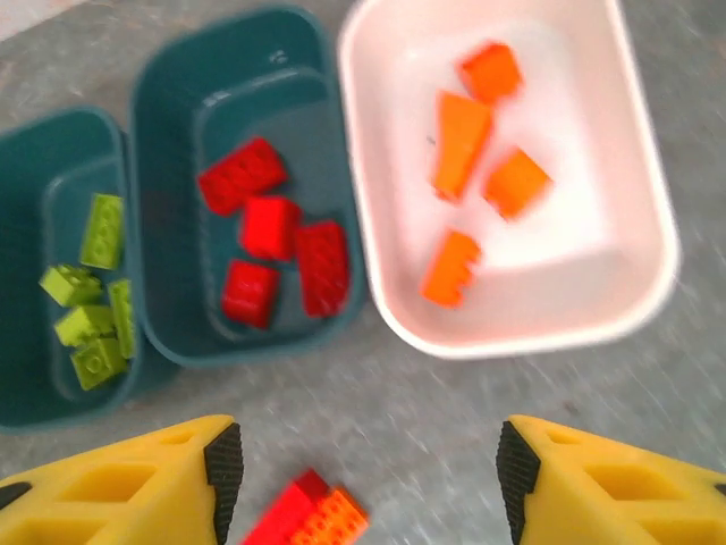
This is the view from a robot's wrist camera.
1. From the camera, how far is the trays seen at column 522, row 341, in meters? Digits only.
0.237
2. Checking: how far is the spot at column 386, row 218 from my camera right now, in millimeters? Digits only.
302
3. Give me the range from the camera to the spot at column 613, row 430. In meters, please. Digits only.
0.277
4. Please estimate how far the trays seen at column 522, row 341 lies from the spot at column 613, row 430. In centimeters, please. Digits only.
10.4
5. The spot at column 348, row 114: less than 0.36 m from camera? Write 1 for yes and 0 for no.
1
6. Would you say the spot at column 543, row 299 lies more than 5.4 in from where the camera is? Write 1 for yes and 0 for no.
1
